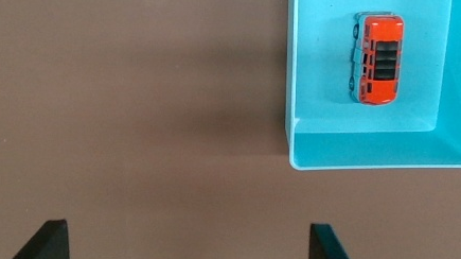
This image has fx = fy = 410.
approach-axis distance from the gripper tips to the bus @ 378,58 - 35.7 cm
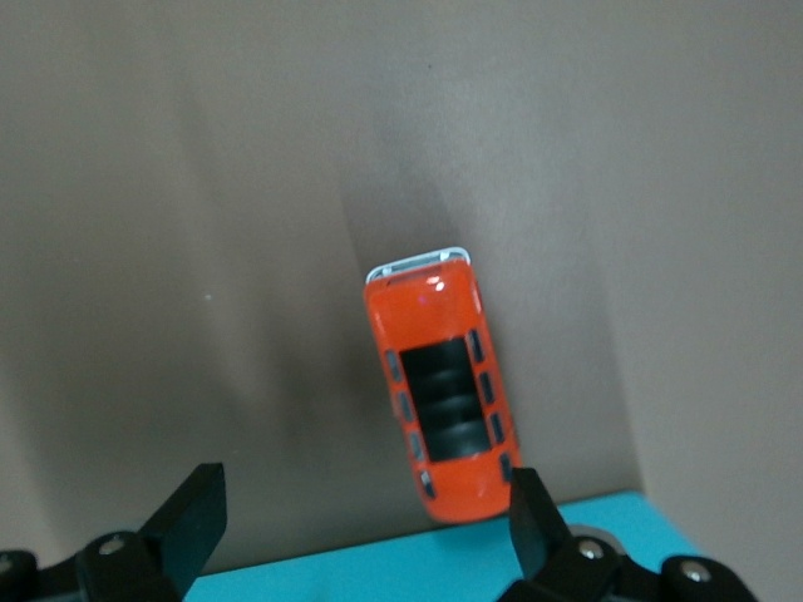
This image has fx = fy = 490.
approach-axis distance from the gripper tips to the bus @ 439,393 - 3.9 cm
